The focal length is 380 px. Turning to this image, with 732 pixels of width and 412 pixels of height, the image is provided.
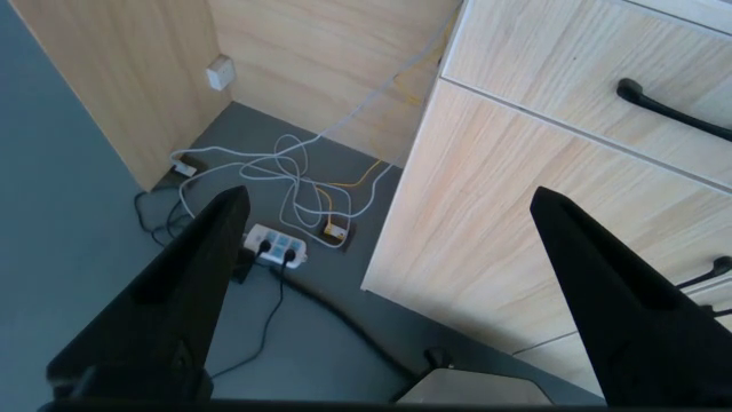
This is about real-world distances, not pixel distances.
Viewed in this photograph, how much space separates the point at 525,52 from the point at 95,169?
116.6 centimetres

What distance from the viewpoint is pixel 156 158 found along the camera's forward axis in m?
1.046

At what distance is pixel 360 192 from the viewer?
3.813 ft

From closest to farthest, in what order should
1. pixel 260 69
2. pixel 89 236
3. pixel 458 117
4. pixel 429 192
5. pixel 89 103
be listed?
1. pixel 458 117
2. pixel 429 192
3. pixel 89 103
4. pixel 89 236
5. pixel 260 69

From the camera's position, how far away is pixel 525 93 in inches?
15.19

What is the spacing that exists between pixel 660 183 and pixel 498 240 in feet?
0.761

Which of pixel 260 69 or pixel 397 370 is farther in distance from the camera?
pixel 260 69

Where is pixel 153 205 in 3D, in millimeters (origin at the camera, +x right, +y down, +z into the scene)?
(-589, -10, 1048)

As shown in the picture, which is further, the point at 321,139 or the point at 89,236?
the point at 321,139

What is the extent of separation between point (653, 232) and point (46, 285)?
1205 millimetres

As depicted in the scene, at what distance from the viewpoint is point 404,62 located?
3.029 feet

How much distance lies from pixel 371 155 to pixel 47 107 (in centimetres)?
99.8

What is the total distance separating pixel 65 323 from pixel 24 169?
1.555 feet

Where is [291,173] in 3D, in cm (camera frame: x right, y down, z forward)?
(-22.9, -10.8, 115.4)

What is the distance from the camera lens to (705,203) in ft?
1.346

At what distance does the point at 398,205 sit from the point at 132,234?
2.527 ft

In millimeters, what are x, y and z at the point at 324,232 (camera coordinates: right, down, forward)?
(-120, 67, 1079)

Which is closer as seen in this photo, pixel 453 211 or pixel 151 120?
pixel 453 211

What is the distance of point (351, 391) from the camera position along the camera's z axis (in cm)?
89.0

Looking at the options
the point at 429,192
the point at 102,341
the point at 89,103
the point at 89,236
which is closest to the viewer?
the point at 102,341

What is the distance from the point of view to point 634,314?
0.275 feet

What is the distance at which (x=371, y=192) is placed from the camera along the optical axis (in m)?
1.171

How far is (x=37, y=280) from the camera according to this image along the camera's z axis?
0.901m
